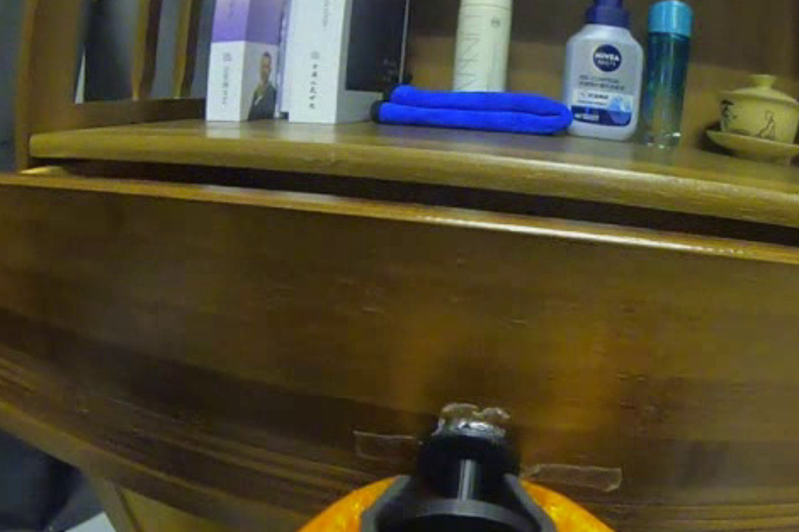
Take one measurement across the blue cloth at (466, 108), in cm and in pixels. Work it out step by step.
Physical size ~ 14.0 cm
Opposite edges: (381, 103), (570, 116)
Size in pixels = sqrt((570 - 381)**2 + (116 - 103)**2) = 189 px
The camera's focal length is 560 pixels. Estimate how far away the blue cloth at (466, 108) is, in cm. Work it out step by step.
Distance from the camera = focal length * physical size / size in pixels = 560 * 14.0 / 189 = 41.5 cm
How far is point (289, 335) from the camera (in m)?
0.14
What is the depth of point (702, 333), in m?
0.13
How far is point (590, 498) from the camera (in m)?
0.15
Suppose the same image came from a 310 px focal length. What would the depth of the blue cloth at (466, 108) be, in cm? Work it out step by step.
Distance from the camera = focal length * physical size / size in pixels = 310 * 14.0 / 189 = 23.0 cm
